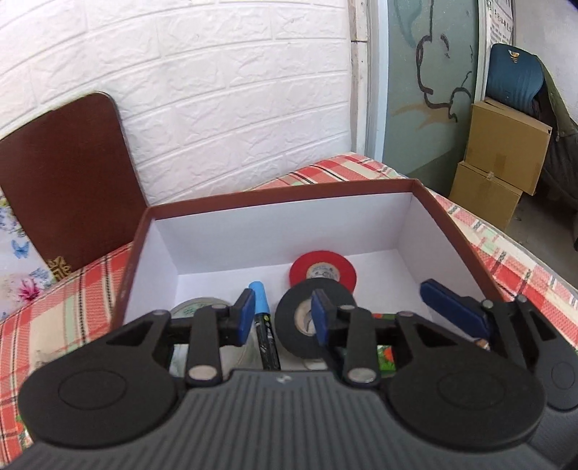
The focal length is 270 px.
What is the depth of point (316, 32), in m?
0.397
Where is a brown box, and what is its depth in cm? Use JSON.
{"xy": [488, 198], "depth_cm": 84.6}
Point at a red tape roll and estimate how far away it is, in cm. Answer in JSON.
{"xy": [328, 265], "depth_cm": 28.2}
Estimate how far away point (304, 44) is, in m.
0.399
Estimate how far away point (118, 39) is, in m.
0.236
